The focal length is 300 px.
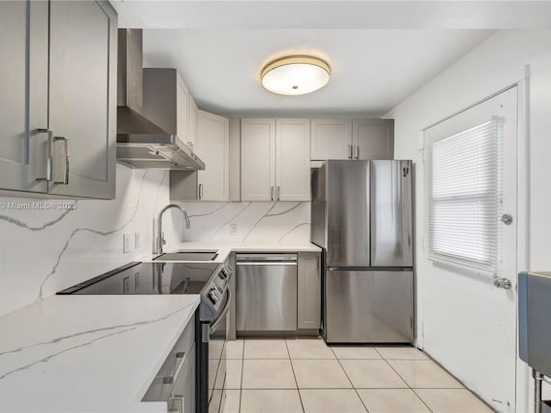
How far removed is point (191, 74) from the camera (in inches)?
99.0

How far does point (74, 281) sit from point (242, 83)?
2069mm

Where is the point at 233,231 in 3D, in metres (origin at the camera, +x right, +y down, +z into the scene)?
(-0.52, 0.30, 3.68)

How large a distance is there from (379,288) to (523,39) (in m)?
2.12

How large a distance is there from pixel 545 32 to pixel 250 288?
277cm

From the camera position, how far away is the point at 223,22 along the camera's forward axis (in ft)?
4.30

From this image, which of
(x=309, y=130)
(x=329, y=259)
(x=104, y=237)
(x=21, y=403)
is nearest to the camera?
(x=21, y=403)

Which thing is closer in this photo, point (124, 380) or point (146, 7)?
point (124, 380)

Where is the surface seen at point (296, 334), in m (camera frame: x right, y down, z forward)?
(0.21, 1.32, 3.13)

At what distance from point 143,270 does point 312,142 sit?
2314 millimetres

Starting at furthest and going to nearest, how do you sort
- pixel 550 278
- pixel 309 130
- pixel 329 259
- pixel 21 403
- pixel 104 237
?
pixel 309 130, pixel 329 259, pixel 104 237, pixel 550 278, pixel 21 403

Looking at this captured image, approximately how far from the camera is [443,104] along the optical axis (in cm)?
248

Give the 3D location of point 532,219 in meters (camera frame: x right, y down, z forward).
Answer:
(1.40, 0.07, 1.71)

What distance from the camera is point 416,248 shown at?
2915 mm

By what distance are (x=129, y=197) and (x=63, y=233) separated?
80 centimetres

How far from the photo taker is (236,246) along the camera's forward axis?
3.27 m

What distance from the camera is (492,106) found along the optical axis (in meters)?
1.97

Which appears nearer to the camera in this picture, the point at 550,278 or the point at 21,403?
the point at 21,403

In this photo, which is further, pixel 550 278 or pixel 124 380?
pixel 550 278

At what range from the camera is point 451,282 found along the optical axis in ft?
7.85

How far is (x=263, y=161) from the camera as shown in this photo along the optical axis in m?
3.41

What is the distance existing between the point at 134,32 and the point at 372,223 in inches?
94.3

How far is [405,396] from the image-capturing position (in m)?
2.13
